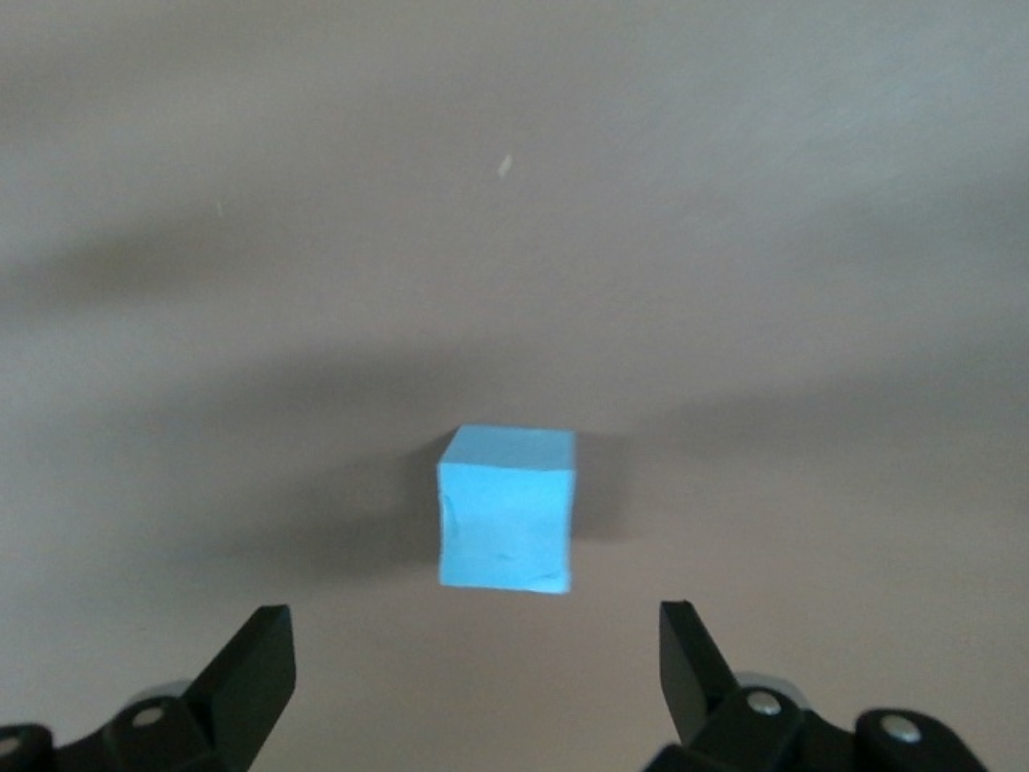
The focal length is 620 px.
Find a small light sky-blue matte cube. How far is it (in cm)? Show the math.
Position in the image: (505, 475)
Edges: (441, 505), (569, 511)
Size in pixels = sqrt((569 - 441)^2 + (511 - 505)^2) = 128 px
Real size: about 5.6 cm
Depth = focal length * real size / size in pixels = 620 * 5.6 / 128 = 27.1 cm
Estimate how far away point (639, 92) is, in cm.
29.4
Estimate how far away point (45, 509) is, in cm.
36.1
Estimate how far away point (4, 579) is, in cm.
37.4
